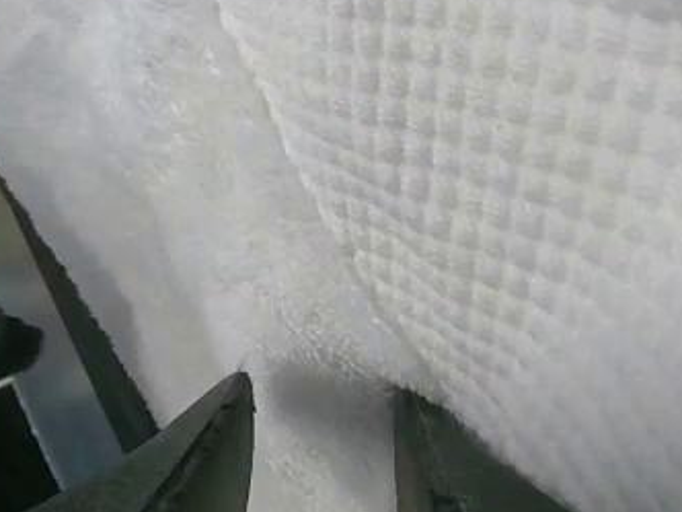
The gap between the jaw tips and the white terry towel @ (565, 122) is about 8.2cm.
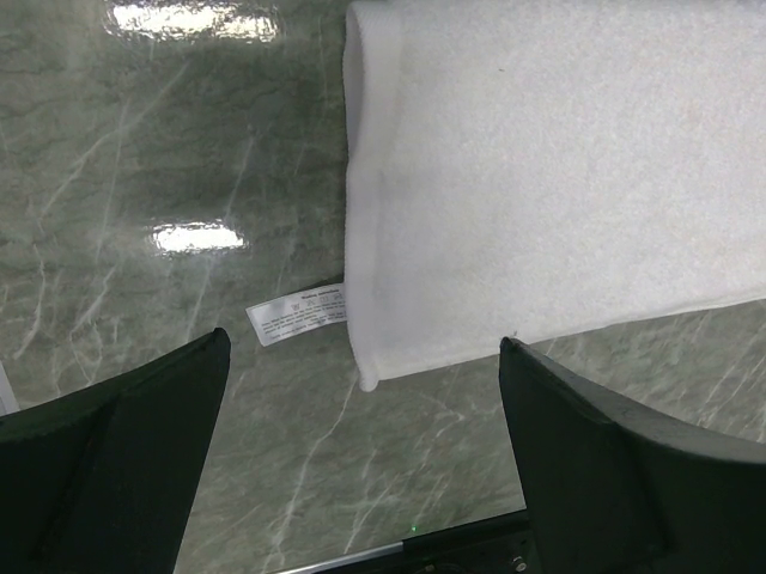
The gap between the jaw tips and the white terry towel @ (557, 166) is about 18.7cm.
